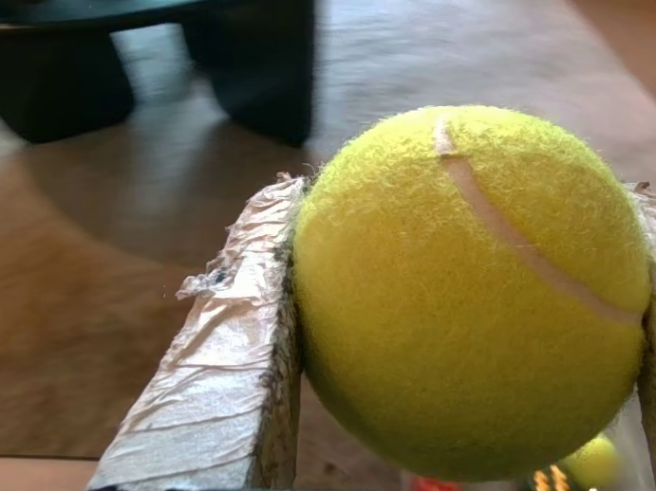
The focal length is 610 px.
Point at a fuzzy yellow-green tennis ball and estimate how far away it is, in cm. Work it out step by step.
Position in the image: (600, 467)
Endpoints: (575, 481), (616, 452)
Span in pixels = √((616 - 575)² + (481 - 452)²) = 50 px
Real span ≈ 5.9 cm
Distance = focal length × real span / span in pixels = 610 × 5.9 / 50 = 72.0 cm
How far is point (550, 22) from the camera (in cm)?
146.0
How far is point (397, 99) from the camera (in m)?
1.25
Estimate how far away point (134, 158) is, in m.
1.13
